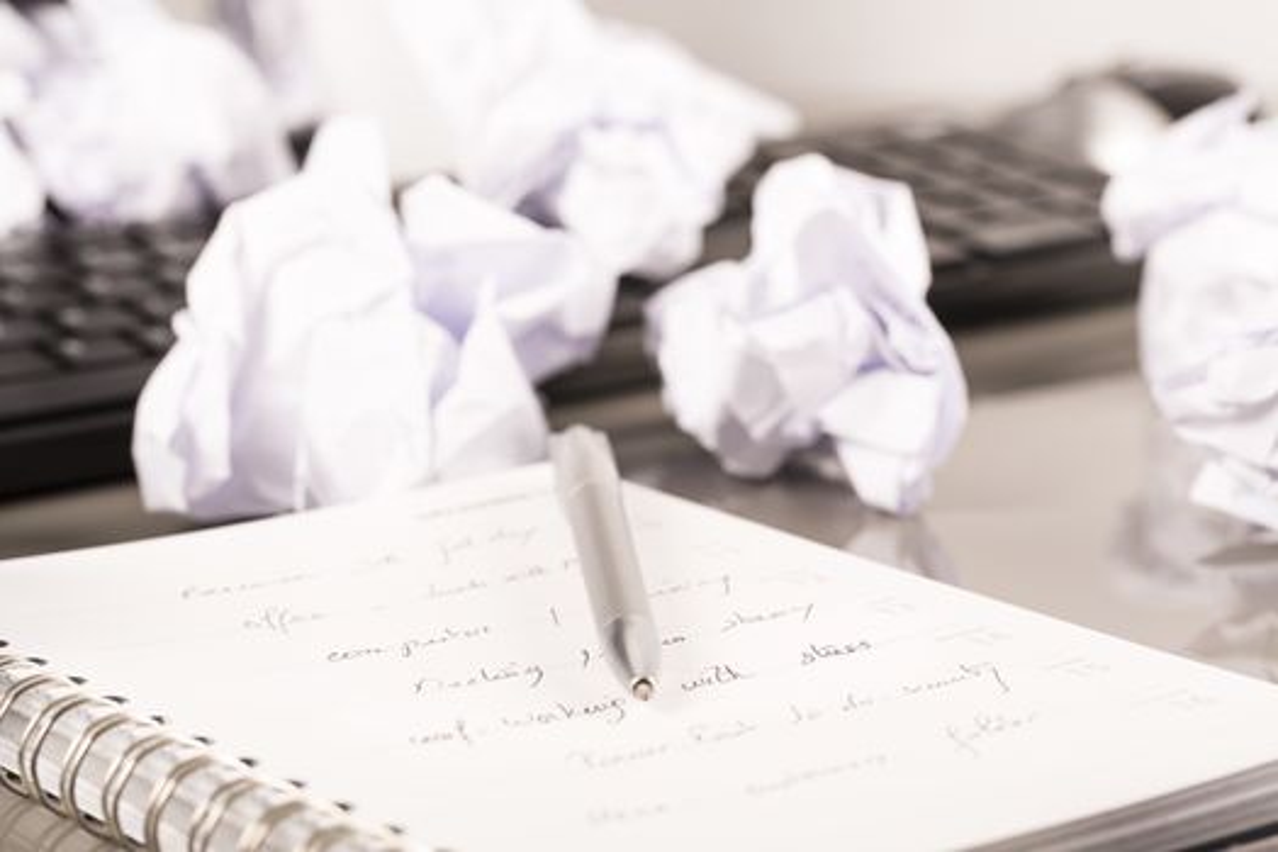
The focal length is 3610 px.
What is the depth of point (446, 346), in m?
0.86
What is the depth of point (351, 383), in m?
0.84
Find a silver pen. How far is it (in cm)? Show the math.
Location: (607, 556)
Edge pixels: (573, 427), (646, 699)
Size in pixels = sqrt((646 - 573)**2 + (699 - 427)**2) = 282 px
Real size ~ 5.9 cm
Depth = focal length * real size / size in pixels = 3610 * 5.9 / 282 = 75.5 cm
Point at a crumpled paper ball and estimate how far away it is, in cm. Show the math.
Location: (354, 344)
Edge pixels: (135, 441), (578, 247)
Size in pixels = sqrt((578 - 135)**2 + (441 - 247)**2) = 484 px
Real size ~ 11.4 cm
Depth = focal length * real size / size in pixels = 3610 * 11.4 / 484 = 85.0 cm
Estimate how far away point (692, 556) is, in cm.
77.9
